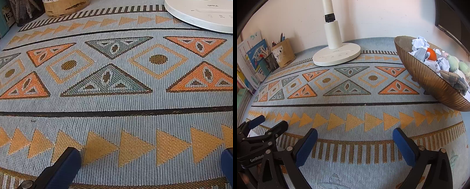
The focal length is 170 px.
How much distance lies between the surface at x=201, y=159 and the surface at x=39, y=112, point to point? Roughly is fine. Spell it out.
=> six inches
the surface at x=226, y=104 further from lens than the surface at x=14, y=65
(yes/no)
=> no
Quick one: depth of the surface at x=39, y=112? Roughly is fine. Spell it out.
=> six inches
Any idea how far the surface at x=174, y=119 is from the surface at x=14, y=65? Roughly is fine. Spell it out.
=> nine inches
